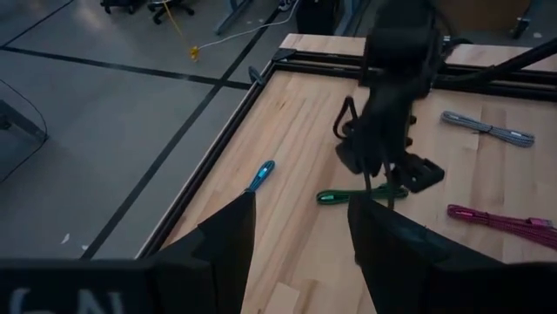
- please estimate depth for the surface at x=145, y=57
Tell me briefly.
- Relative to the camera, the surface at x=145, y=57 sits at a depth of 282.7 centimetres.
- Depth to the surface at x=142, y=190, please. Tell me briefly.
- The distance from the camera to the surface at x=142, y=190 is 179.4 centimetres.
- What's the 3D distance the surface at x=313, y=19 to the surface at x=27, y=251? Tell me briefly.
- distance from the surface at x=313, y=19 to the surface at x=27, y=251 is roughly 255.8 centimetres
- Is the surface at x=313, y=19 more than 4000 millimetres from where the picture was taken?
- No.
